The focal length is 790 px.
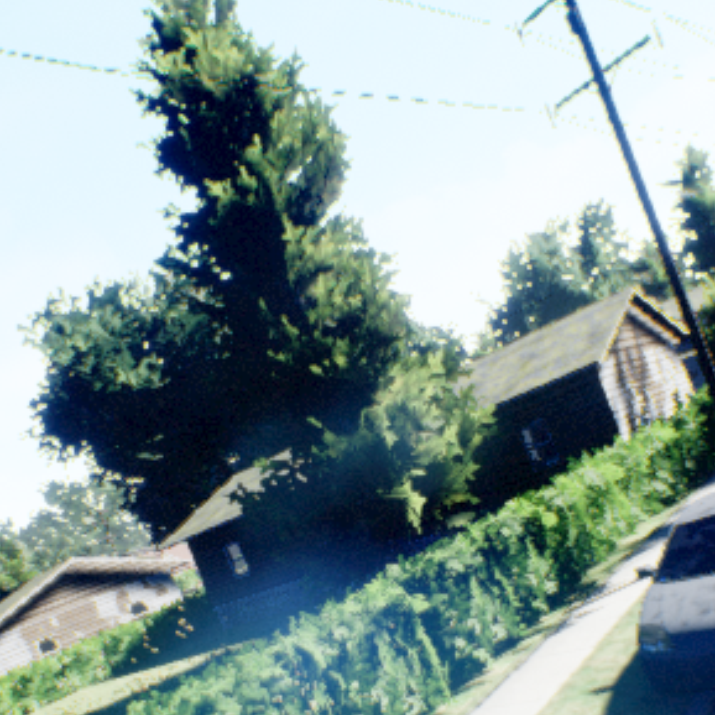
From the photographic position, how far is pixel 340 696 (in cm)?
926

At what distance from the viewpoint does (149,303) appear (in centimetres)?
5145

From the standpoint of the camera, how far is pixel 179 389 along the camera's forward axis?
50396 mm

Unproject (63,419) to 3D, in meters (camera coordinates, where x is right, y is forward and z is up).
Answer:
(-17.47, 47.32, -3.92)

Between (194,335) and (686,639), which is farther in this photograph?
(194,335)

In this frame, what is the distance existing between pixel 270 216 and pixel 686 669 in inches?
764

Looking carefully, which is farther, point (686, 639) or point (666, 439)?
point (666, 439)

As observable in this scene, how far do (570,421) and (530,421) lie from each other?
132cm

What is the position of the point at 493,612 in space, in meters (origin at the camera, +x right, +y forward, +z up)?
(2.25, 12.45, -4.20)

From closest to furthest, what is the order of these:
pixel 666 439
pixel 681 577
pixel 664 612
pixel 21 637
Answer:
1. pixel 664 612
2. pixel 681 577
3. pixel 666 439
4. pixel 21 637

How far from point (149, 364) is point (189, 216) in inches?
1078

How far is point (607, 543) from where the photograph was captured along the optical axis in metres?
17.0

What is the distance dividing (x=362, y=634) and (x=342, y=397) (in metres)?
14.9

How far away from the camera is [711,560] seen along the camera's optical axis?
28.0 ft

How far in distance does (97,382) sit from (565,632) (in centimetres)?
3989

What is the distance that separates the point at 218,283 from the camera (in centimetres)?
2485

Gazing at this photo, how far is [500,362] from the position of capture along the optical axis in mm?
29689

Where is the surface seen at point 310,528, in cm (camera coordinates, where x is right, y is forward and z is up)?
(-142, 2336, -520)

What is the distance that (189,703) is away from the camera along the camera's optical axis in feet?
24.4

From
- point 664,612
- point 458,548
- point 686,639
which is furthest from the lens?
point 458,548

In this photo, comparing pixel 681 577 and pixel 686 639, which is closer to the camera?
pixel 686 639

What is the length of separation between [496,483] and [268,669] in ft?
63.3

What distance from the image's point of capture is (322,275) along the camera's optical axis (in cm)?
2320
